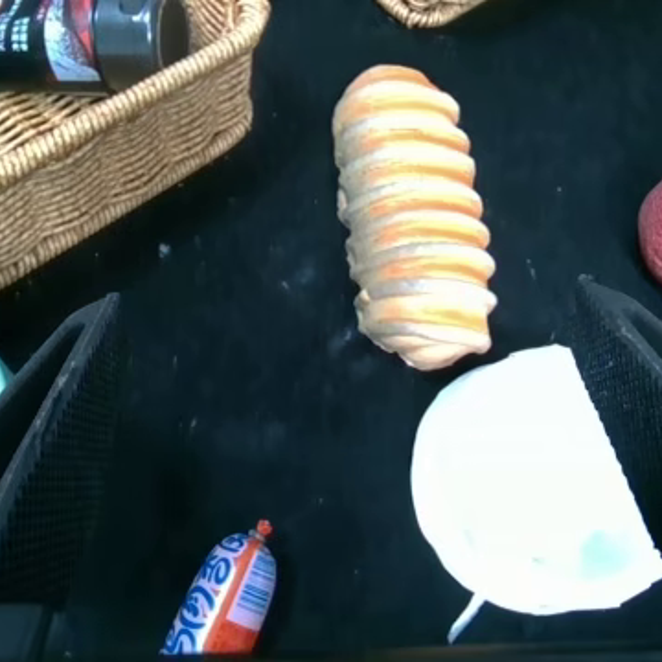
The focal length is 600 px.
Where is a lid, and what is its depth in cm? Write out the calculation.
Location: (140, 26)
Opposite edges: (96, 45), (188, 45)
Size in the image = 188 - 96 = 92 px
Real size: about 4.0 cm
Depth = focal length * real size / size in the image = 600 * 4.0 / 92 = 26.1 cm
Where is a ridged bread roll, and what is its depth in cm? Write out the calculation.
Location: (410, 203)
Opposite edges: (350, 227), (481, 204)
Size in the image = sqrt((481 - 350)^2 + (227 - 204)^2) = 133 px
Real size: about 5.7 cm
Depth = focal length * real size / size in the image = 600 * 5.7 / 133 = 25.7 cm
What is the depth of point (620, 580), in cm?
23.4
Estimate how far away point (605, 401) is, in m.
0.106
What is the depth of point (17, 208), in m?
0.221
